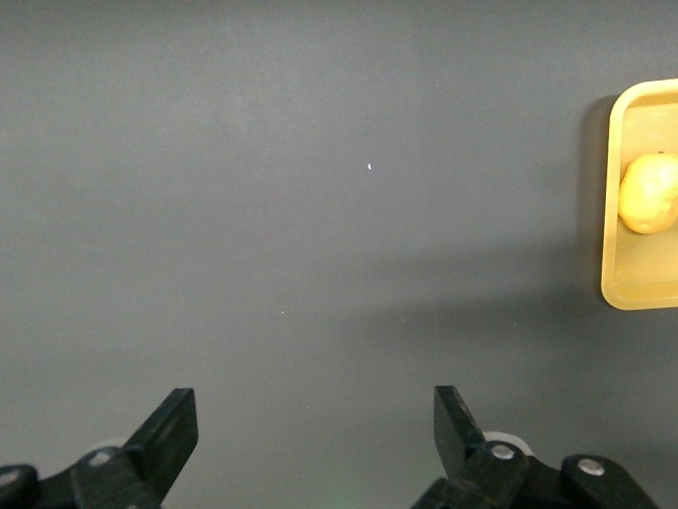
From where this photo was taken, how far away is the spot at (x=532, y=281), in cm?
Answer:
Depth: 52.1 centimeters.
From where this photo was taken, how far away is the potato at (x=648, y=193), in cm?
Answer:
Depth: 44.9 centimeters.
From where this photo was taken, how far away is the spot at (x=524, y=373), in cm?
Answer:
Depth: 54.7 centimeters.
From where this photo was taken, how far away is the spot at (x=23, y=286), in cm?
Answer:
Depth: 54.4 centimeters.
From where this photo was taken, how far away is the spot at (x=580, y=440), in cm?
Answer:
Depth: 56.6 centimeters.
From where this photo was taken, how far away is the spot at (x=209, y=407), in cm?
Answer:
Depth: 57.5 centimeters.
